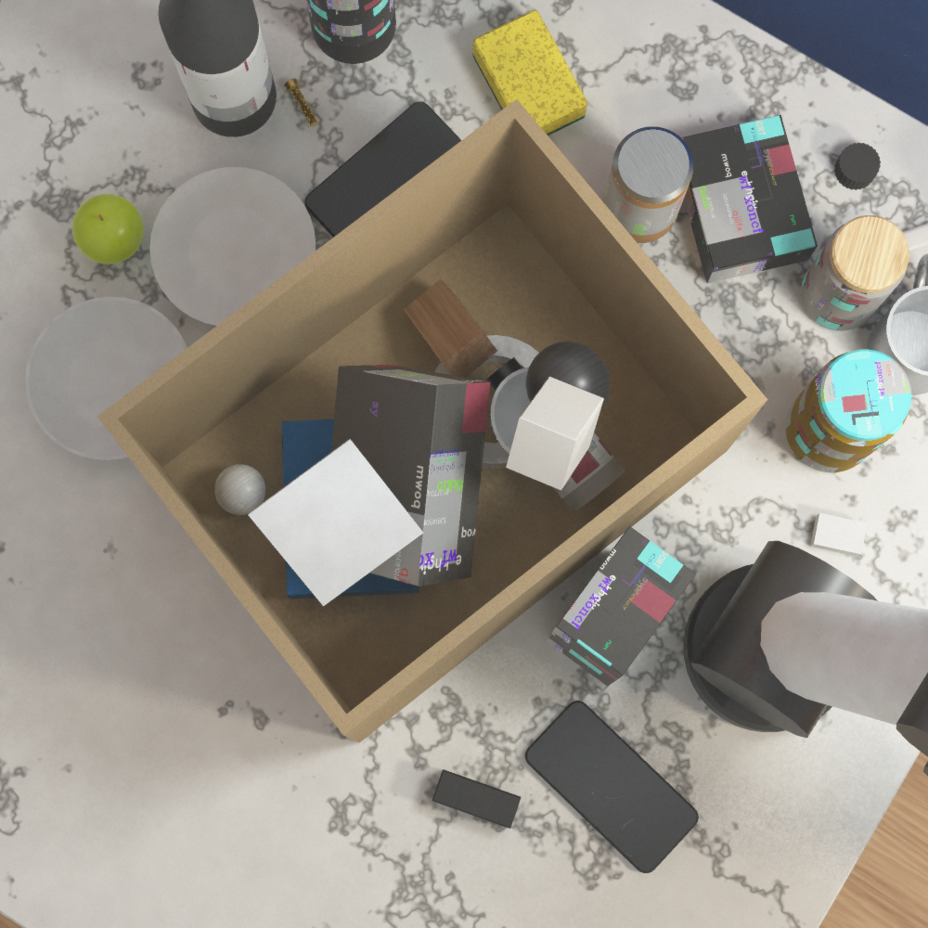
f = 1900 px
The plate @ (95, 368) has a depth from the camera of 1.64 meters.
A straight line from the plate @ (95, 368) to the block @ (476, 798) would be 0.49 meters long.
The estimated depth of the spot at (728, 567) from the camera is 1.62 meters.
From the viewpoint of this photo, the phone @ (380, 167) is 1.67 meters away.
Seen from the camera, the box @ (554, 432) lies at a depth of 1.41 meters.
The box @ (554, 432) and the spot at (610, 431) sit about 0.23 meters from each other.
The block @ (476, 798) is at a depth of 1.56 meters.
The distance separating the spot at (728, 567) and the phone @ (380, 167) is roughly 0.46 meters.
